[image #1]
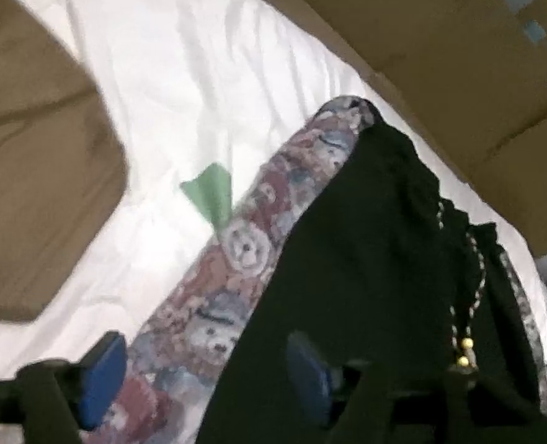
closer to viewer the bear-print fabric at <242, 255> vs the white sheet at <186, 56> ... bear-print fabric
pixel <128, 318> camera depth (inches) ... 8.8
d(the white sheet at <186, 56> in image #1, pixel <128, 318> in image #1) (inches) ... 8.0
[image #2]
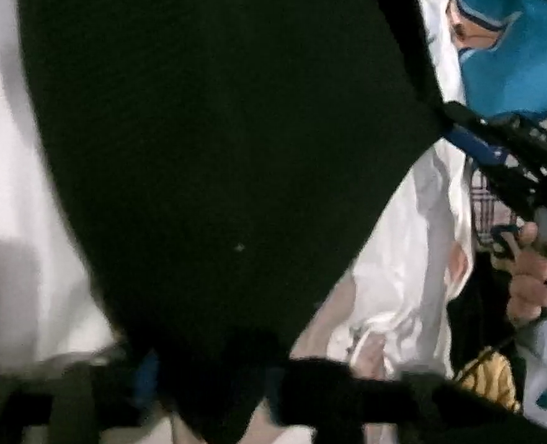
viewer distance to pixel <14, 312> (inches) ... 4.2
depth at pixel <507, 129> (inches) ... 13.1
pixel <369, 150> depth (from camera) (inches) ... 10.1
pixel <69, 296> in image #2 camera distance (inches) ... 4.8
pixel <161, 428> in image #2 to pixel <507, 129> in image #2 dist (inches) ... 12.9
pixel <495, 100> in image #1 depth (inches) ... 23.4
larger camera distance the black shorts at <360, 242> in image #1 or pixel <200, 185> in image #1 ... black shorts at <360, 242> in image #1
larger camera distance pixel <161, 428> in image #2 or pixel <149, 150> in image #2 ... pixel <161, 428> in image #2
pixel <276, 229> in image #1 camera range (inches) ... 12.0
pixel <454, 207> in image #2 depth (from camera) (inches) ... 18.2
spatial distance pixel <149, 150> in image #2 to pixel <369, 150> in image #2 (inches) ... 6.5
